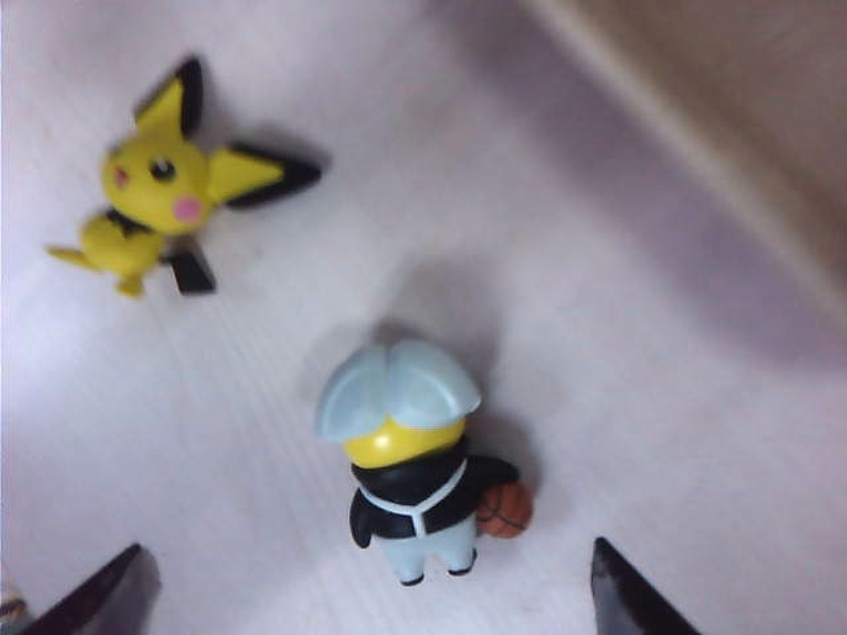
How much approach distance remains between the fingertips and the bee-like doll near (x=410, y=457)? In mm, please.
42 millimeters
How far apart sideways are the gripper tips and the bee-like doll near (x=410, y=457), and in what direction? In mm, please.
right by 3 millimeters
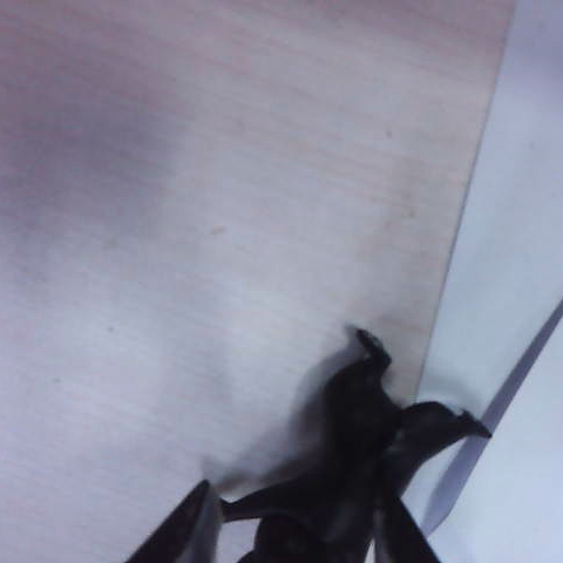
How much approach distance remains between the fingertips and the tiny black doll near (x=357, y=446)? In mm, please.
13 millimeters
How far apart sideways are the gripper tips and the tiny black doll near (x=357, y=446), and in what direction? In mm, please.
right by 10 millimeters
